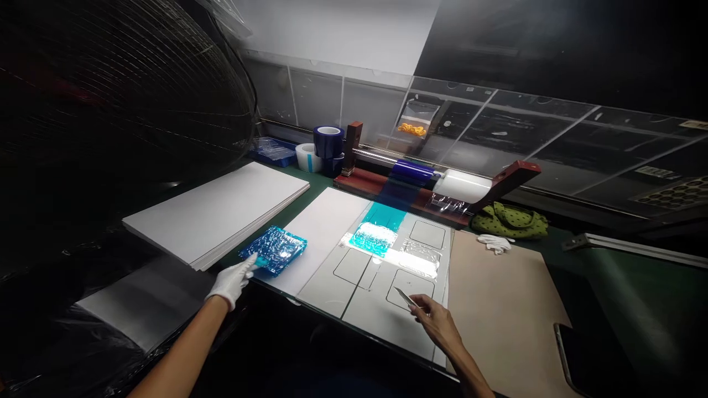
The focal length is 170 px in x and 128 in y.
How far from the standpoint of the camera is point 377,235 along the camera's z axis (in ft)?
1.935

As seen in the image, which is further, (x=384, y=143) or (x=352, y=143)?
(x=384, y=143)

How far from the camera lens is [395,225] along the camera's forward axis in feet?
2.115

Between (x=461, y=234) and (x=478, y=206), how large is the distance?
6.07 inches

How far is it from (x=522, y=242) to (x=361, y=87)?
3.196ft

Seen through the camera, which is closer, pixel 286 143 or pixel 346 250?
pixel 346 250

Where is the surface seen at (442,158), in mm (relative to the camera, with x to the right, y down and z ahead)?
(352, -205, 660)

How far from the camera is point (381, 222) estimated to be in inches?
25.51

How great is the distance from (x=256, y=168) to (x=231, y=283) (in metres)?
0.592

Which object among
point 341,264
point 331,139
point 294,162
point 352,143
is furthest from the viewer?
point 294,162

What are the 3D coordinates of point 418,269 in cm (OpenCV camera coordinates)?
(21.0, 28.9, 53.0)

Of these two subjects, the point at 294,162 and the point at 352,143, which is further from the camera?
the point at 294,162

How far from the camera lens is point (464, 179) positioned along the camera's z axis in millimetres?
543

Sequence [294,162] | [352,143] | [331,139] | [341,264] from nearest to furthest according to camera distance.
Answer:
1. [341,264]
2. [352,143]
3. [331,139]
4. [294,162]

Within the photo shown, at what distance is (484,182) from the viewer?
0.542 meters

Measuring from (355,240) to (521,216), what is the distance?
2.260 ft

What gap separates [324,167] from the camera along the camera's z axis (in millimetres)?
803

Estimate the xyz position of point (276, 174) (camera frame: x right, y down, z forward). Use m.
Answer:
(-0.322, -0.139, 0.737)

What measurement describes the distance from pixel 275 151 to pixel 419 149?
656mm

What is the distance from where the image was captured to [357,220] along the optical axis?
2.105ft

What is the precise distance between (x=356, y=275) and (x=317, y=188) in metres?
0.455

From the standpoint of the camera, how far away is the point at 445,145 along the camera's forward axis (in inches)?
23.95

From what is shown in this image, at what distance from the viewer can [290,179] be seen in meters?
0.734
